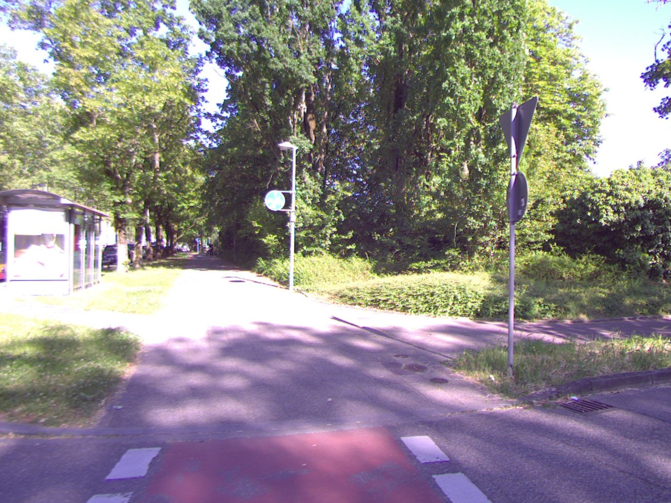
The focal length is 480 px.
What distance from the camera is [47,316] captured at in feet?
29.7

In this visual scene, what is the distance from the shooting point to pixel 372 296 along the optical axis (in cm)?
1171

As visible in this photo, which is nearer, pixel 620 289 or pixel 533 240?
pixel 620 289

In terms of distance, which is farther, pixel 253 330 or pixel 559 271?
pixel 559 271

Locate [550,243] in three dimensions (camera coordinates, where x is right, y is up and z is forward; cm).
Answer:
(639, 22, 1390)

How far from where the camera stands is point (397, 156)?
20.3 m

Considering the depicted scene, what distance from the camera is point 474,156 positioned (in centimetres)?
1226

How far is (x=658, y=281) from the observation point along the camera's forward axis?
41.1 ft

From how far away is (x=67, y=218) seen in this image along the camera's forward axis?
13.9 m

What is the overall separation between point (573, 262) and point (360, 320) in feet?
24.3

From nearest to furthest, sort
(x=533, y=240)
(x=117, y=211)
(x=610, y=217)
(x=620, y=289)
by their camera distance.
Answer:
(x=620, y=289), (x=610, y=217), (x=533, y=240), (x=117, y=211)

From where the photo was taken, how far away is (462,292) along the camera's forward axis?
10.5 meters

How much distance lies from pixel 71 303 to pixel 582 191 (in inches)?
540

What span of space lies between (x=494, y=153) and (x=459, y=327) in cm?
580

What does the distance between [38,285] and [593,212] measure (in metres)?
15.4

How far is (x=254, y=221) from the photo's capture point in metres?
24.6

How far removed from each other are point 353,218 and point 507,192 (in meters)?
15.5

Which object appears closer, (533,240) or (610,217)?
(610,217)

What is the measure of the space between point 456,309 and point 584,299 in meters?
3.28

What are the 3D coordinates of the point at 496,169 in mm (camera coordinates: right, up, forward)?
(4372, 2138, 12771)

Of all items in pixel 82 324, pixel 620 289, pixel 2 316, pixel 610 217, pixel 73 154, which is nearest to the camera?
pixel 82 324

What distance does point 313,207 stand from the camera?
72.5 ft

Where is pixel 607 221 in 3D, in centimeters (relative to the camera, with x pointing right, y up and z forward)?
(755, 81, 1280)
